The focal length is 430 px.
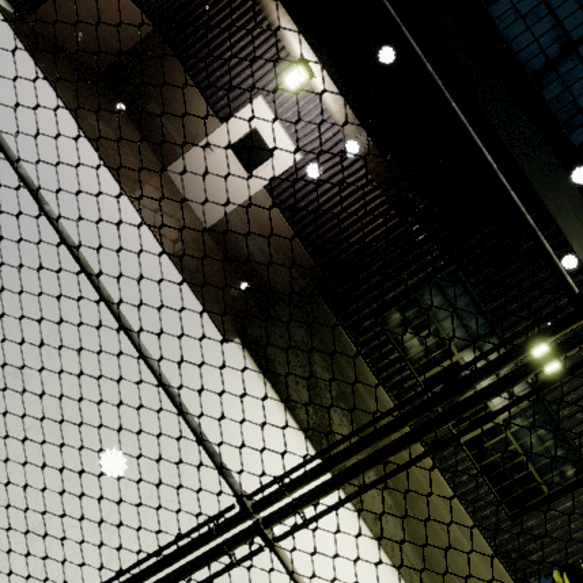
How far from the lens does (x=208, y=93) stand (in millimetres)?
8965

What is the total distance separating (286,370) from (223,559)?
352cm

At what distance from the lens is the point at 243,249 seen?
9.09 meters

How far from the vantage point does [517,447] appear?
6.67 m

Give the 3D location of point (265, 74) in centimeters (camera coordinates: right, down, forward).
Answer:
(-49, -425, 874)

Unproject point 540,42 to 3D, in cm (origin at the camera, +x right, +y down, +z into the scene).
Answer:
(359, -358, 620)

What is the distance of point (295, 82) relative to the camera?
7327 mm

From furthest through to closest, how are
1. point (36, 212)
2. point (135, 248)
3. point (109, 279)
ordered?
point (135, 248) > point (109, 279) > point (36, 212)

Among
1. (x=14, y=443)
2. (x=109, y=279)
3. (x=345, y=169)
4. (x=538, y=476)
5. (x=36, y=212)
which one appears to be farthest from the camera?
(x=345, y=169)

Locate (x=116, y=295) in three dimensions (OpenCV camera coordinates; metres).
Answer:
(-1.89, 0.05, 4.84)

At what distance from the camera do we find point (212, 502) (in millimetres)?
4097

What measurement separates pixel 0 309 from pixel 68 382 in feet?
2.40

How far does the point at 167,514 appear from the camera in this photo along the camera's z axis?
3528 mm

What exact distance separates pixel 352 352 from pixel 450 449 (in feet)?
7.19

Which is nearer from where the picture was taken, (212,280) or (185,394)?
(185,394)

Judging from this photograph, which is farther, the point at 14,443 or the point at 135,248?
the point at 135,248

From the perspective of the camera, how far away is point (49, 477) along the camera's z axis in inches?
113

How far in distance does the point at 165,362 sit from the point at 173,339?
501mm

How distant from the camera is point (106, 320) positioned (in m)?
4.42

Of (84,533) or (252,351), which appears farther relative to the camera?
(252,351)

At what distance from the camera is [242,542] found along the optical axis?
1865mm

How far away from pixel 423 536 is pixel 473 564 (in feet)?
3.03

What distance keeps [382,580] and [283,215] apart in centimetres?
657
